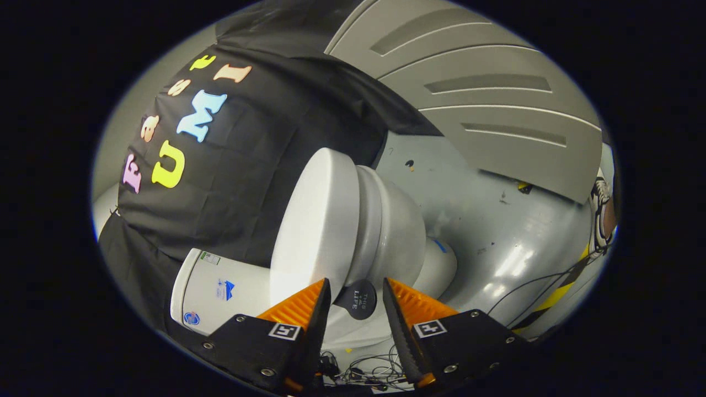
[INFO] point (x=273, y=166) z distance from camera: 34.0 in.
[INFO] which nearer point (x=384, y=212) vs point (x=326, y=100): Point (x=384, y=212).
[INFO] farther from viewpoint point (x=454, y=144) vs point (x=262, y=103): Point (x=262, y=103).
[INFO] closer to viewer point (x=346, y=216) vs point (x=421, y=301): Point (x=421, y=301).
